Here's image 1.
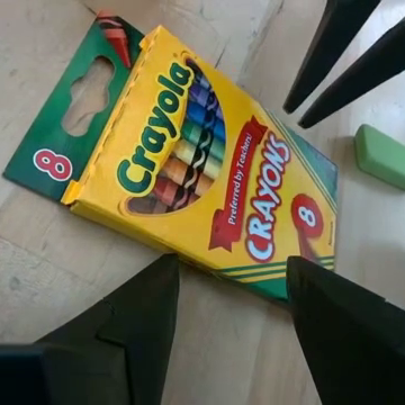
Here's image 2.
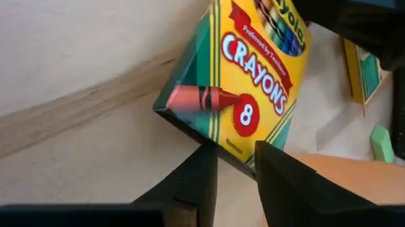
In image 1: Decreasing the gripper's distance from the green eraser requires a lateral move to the right.
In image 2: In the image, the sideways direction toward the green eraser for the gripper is right.
